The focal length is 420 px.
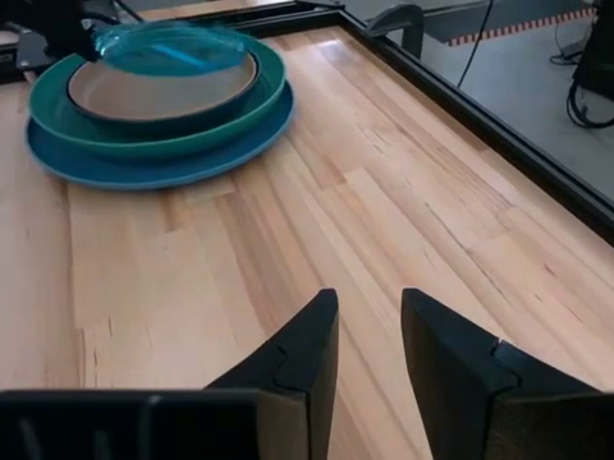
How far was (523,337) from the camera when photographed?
0.866 ft

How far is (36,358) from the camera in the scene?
0.882ft

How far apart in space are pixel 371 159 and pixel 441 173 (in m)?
0.068

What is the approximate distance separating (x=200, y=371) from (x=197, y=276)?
0.074 meters

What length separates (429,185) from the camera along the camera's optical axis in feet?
1.216

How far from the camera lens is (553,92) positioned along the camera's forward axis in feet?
6.766

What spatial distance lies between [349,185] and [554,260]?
178 millimetres

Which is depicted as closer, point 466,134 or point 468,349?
point 468,349

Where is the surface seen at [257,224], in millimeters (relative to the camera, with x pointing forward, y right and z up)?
(344, -40, 5)

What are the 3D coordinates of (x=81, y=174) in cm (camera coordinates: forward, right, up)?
(36.3, -19.0, 4.7)

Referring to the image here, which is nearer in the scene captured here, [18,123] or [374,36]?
[18,123]

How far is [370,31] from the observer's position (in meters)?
0.549

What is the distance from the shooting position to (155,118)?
0.371m

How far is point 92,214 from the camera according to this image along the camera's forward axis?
358mm

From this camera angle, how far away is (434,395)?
0.272 feet

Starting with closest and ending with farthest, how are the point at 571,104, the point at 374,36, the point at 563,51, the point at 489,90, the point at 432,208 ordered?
the point at 432,208, the point at 374,36, the point at 571,104, the point at 489,90, the point at 563,51

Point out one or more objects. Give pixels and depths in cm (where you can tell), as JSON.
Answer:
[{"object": "brown plate", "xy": [166, 79]}, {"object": "blue plate", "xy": [154, 159], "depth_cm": 36.6}, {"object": "teal plate", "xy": [122, 147], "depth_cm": 35.0}]

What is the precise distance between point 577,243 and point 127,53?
1.410 ft
